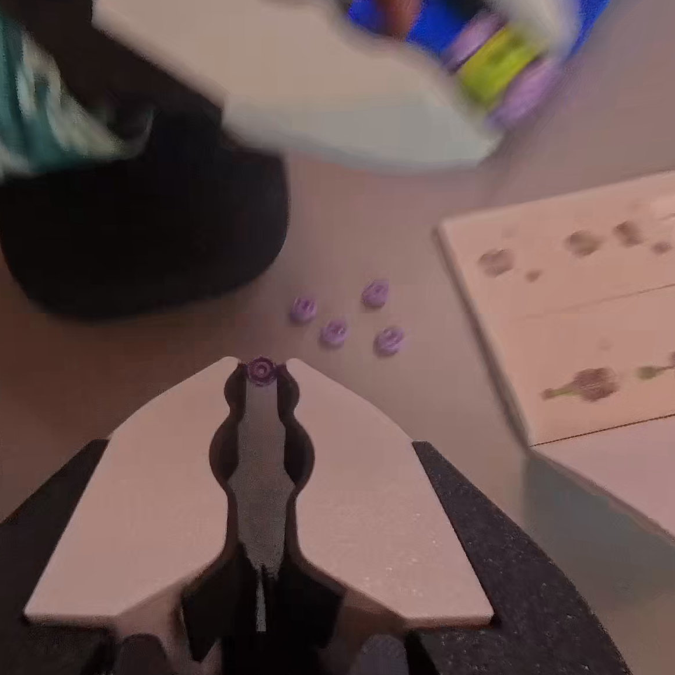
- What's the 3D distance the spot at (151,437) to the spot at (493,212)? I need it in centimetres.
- They're about 17.9 cm apart.
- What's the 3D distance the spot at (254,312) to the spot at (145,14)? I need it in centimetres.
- They're about 10.5 cm apart.
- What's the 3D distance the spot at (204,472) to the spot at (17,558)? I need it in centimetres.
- They're about 3.2 cm apart.
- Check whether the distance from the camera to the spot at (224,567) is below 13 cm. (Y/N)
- Y
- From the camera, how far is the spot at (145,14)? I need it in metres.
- 0.106 m from the camera.
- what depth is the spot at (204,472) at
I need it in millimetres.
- The depth is 82 mm.
